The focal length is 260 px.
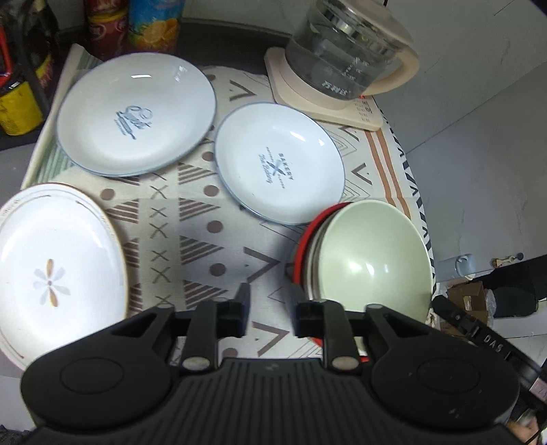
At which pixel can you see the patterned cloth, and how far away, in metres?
(205, 246), 0.263 metres

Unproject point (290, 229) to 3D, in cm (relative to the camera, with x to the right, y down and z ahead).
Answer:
(2.3, 0.1, 30.6)

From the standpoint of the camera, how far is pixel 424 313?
22.4cm

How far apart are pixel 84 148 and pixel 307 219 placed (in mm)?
287

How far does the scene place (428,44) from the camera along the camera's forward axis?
0.39 metres

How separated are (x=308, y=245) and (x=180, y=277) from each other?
13.2cm

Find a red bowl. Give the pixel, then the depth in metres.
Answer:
[303,246], 0.219 metres

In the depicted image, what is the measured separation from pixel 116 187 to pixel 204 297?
0.15 m

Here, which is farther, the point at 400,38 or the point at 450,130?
the point at 450,130

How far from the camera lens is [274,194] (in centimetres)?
31.0

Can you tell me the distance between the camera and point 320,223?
230mm

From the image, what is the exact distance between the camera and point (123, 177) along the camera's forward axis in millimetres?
247

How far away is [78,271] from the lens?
0.20 meters

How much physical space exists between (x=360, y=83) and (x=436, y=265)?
26.27 inches

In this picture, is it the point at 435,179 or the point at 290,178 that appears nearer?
the point at 290,178

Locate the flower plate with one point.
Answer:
[56,270]

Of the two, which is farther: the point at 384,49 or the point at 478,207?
the point at 478,207

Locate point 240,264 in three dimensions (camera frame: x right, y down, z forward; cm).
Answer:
(-3.2, 3.9, 27.3)

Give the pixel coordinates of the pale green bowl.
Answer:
(373,260)

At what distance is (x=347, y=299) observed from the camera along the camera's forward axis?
28.6cm

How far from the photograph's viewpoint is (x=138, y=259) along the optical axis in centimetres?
23.1
